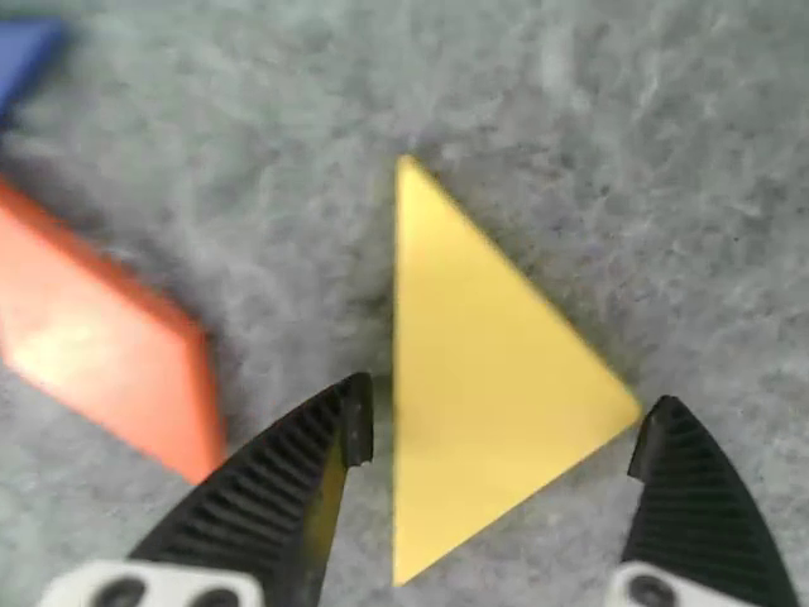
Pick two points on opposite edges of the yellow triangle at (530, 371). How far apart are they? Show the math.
Physical size ≈ 4.2 cm
Endpoints: (394, 371), (610, 372)
Apparent size = sqrt((610 - 394)^2 + (372 - 371)^2) = 216 px
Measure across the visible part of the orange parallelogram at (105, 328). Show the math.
Physical size ≈ 2.8 cm
Endpoints: (55, 398), (138, 283)
Apparent size = sqrt((138 - 55)^2 + (398 - 283)^2) = 142 px
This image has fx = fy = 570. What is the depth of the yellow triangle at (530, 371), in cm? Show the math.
Distance from the camera = focal length * physical size / apparent size = 570 * 4.2 / 216 = 11.1 cm
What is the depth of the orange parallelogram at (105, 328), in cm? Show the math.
Distance from the camera = focal length * physical size / apparent size = 570 * 2.8 / 142 = 11.2 cm
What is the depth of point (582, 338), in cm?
11.7
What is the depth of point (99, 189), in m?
0.106
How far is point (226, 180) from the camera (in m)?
0.105
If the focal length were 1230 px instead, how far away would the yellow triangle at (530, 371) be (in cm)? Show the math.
Distance from the camera = focal length * physical size / apparent size = 1230 * 4.2 / 216 = 23.9 cm
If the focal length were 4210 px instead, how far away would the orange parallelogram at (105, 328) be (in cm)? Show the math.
Distance from the camera = focal length * physical size / apparent size = 4210 * 2.8 / 142 = 83.0 cm
